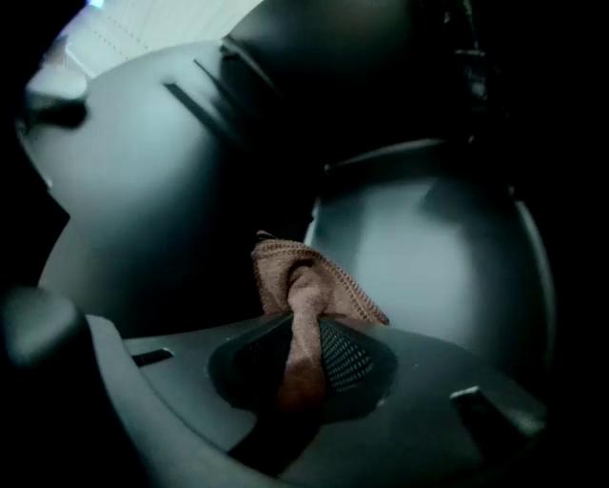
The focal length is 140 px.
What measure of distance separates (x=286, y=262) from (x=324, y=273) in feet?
0.112

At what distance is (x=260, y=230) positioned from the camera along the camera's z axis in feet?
0.505

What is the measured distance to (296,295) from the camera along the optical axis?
0.114m

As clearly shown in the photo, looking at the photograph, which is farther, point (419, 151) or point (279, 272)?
point (419, 151)

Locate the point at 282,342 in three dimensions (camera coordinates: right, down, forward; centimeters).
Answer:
(-1.6, 7.3, 9.0)

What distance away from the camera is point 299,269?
0.120 metres

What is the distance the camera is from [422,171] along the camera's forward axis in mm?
159

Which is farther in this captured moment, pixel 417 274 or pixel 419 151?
pixel 419 151

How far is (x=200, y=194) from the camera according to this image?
0.104 meters

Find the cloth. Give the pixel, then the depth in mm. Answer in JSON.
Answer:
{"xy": [309, 287], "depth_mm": 117}

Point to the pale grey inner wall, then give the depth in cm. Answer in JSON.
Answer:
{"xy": [428, 256], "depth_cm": 12.1}

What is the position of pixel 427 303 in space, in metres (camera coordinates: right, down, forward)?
(0.117, 0.060, 0.105)

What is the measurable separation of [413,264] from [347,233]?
8.9cm

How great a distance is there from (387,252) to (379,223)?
40 mm

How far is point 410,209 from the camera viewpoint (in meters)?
0.151

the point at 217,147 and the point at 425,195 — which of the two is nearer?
the point at 217,147

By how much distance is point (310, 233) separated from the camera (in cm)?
21.9

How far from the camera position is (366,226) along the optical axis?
0.176 metres

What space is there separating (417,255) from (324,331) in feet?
0.396
